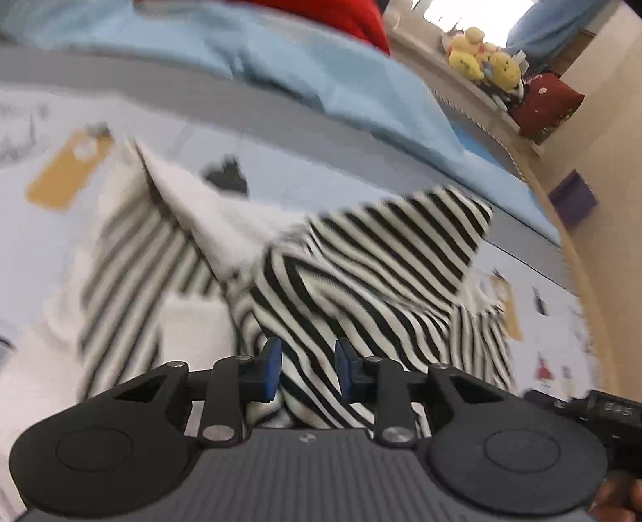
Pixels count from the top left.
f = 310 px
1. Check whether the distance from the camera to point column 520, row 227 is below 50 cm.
no
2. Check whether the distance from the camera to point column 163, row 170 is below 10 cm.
no
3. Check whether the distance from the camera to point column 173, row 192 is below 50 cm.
yes
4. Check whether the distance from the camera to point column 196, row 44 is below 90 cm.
yes
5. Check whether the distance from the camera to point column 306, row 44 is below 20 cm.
no
